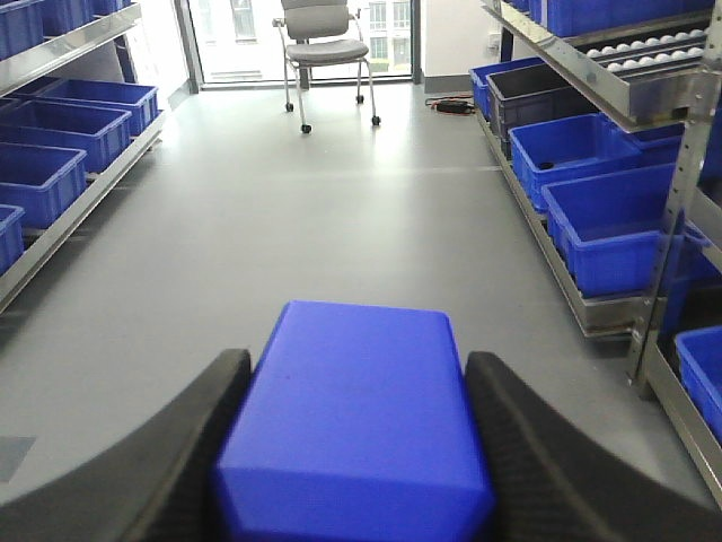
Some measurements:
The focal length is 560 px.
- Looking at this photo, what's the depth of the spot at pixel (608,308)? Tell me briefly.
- 1.39 metres or so.
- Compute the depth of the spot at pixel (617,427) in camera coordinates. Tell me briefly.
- Close to 1.32 metres.
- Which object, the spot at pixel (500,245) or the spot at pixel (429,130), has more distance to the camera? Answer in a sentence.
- The farther one is the spot at pixel (429,130).
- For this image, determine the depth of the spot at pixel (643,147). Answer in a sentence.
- The spot at pixel (643,147) sits about 1.70 metres away.
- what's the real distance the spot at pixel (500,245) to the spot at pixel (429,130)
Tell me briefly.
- Roughly 1.29 metres.
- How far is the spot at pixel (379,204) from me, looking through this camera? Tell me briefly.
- 2.41 metres or so.
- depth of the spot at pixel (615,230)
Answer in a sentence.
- It's roughly 1.65 metres from the lens.
